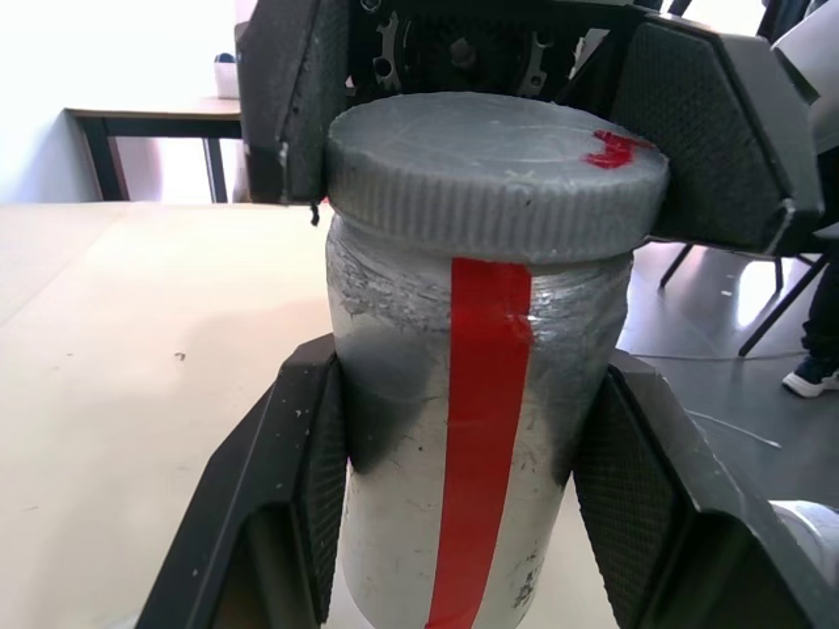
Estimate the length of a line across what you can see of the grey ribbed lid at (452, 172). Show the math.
Actual size ≈ 4.2 cm
Edge pixels: (327, 159), (662, 196)
Size in pixels = √((662 - 327)² + (196 - 159)²) = 337 px
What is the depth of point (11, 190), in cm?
85.9
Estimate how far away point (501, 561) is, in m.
0.08
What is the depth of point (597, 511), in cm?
7.6
